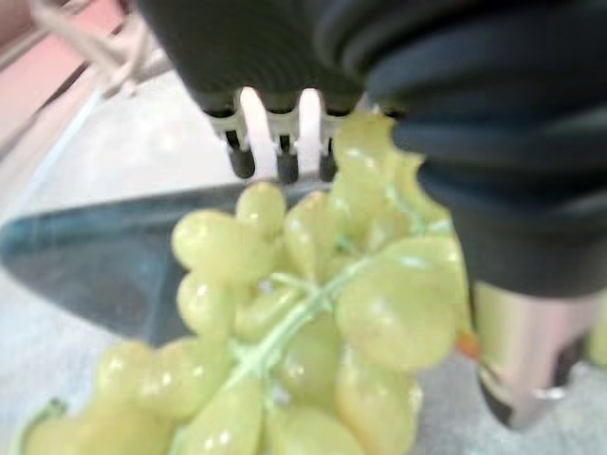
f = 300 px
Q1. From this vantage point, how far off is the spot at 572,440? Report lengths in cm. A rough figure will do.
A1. 37cm.

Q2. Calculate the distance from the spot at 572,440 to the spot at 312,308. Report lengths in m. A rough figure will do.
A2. 0.47m.

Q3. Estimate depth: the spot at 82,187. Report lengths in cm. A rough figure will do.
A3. 82cm.

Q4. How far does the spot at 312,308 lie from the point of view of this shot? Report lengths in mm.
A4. 101mm.

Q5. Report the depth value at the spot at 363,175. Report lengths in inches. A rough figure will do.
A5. 4in.

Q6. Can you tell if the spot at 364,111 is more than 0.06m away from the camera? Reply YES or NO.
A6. YES.

